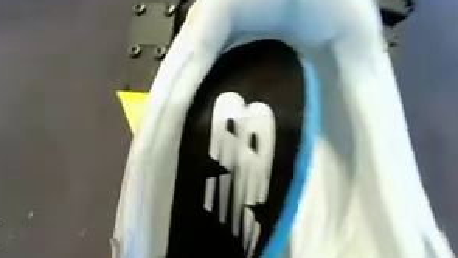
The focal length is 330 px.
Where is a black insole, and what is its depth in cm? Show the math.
Position in the image: (241, 134)
Opposite edges: (177, 171), (288, 190)
Size in pixels = sqrt((288 - 177)^2 + (190 - 171)^2) = 113 px
Physical size ≈ 3.6 cm
Depth = focal length * physical size / size in pixels = 330 * 3.6 / 113 = 10.5 cm
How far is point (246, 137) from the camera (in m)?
0.102
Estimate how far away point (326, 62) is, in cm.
10.2
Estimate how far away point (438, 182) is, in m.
0.180
